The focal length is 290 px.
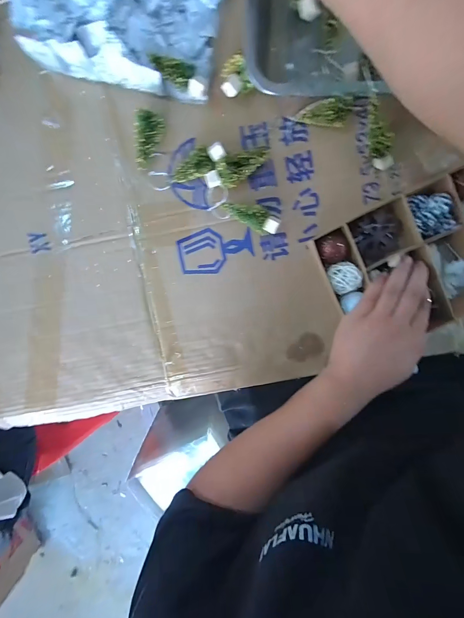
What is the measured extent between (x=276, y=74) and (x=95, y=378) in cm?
45.9

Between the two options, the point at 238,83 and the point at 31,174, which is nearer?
the point at 238,83

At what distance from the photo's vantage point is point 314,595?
18.8cm

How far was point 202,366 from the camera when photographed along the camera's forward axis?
1.352 feet

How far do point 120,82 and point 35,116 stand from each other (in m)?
0.113

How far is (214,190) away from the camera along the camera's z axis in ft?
1.195

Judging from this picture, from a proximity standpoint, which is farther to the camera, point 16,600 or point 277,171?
point 16,600

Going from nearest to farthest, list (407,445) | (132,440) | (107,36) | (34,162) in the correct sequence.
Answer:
(407,445)
(107,36)
(34,162)
(132,440)

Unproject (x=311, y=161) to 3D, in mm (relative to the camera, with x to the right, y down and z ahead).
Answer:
(100, -186, 368)

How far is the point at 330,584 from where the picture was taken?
0.189 metres

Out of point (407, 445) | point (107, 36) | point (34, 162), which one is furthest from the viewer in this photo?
point (34, 162)

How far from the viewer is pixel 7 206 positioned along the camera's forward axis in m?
0.380

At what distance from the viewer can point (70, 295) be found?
398 millimetres

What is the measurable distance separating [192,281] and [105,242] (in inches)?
4.86

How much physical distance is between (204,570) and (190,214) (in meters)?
0.371

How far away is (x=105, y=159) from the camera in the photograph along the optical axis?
373 millimetres

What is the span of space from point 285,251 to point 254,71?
7.86 inches

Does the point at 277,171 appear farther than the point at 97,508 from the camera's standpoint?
No

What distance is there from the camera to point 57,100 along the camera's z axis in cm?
35.9

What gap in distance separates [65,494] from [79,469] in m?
0.130

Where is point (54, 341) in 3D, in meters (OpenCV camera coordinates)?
(-0.248, 0.046, 0.409)

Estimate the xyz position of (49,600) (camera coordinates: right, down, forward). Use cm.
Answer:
(-86.4, 137.9, 138.4)

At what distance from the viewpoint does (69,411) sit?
0.427 metres
